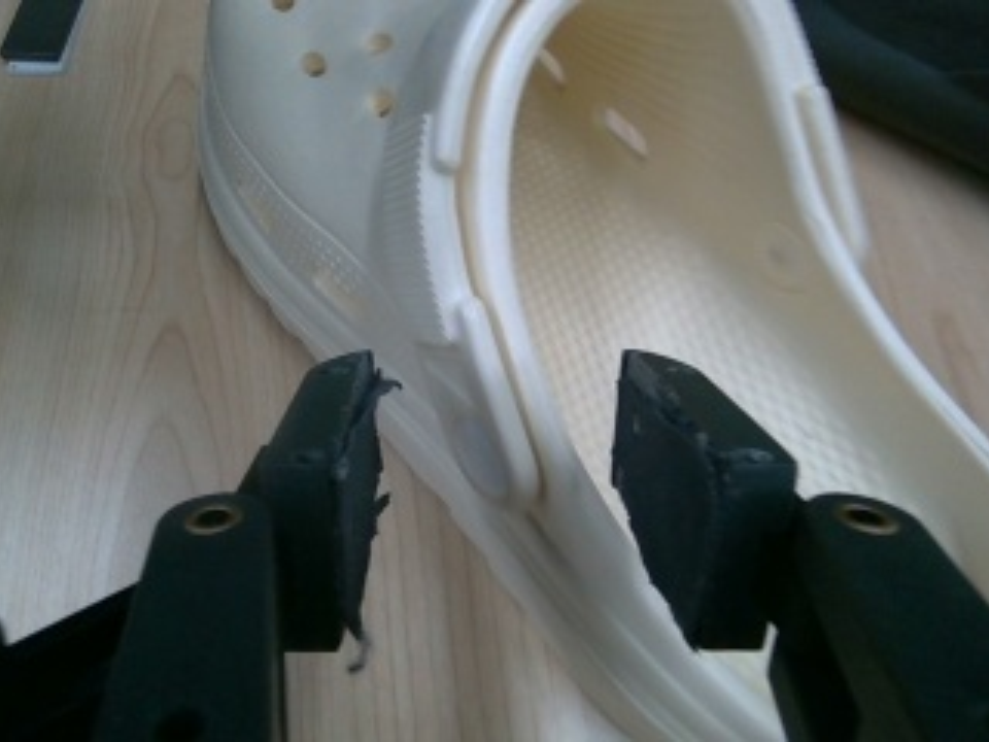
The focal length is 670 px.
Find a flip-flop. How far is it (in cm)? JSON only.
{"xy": [530, 251], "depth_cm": 20.1}
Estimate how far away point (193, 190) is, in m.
0.211
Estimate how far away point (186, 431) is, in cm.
18.0
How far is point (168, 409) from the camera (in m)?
0.182
